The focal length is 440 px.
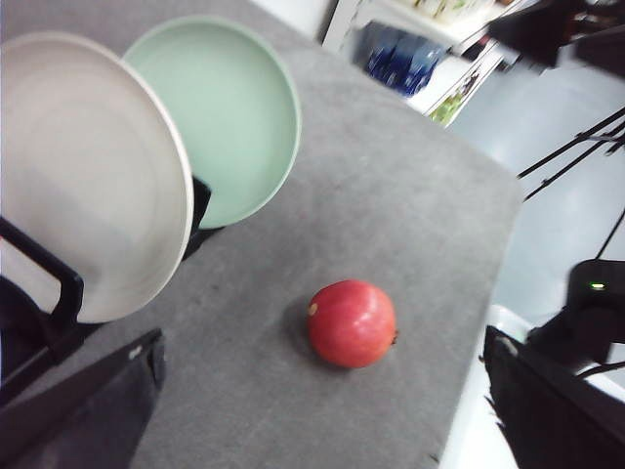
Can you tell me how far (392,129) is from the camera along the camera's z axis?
801mm

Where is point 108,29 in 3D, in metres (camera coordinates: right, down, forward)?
(-0.322, -0.304, 0.664)

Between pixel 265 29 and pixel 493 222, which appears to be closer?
pixel 493 222

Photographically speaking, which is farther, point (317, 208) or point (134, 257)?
point (317, 208)

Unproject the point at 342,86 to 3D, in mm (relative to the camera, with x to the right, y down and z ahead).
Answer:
(33, -279, 840)

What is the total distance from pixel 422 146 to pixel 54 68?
607mm

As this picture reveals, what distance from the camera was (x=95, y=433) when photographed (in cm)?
8.9

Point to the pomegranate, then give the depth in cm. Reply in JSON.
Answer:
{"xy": [351, 321], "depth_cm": 38.7}

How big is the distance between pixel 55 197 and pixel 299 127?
213mm

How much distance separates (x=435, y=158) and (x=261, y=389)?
546 mm

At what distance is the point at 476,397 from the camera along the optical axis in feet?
1.53

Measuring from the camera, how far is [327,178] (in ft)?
2.05

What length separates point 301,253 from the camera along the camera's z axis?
1.666 feet

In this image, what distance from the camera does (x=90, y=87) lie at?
0.32m

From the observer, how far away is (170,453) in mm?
319

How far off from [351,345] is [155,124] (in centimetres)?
23.7

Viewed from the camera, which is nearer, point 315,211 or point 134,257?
point 134,257

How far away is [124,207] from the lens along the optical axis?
348 millimetres
